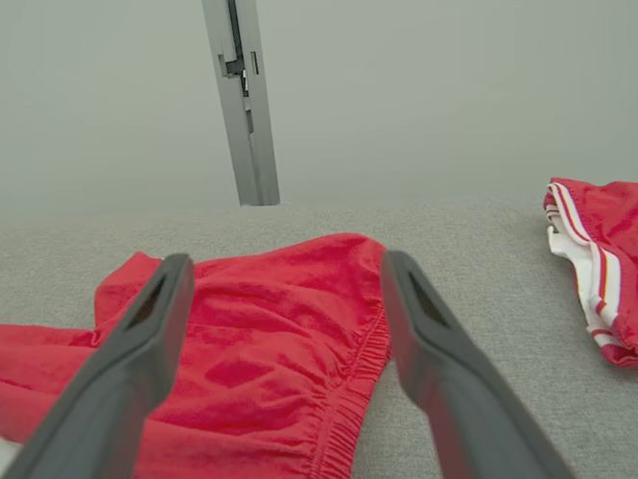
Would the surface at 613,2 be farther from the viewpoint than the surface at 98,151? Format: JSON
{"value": false}
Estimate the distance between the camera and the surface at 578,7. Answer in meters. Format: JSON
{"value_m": 0.676}
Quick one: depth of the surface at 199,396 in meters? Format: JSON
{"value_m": 0.245}
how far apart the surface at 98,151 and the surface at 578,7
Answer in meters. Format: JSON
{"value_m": 0.794}
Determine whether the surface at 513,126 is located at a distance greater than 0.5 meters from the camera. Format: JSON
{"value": true}
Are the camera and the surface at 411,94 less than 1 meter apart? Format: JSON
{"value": true}
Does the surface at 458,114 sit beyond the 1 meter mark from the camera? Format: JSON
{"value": false}
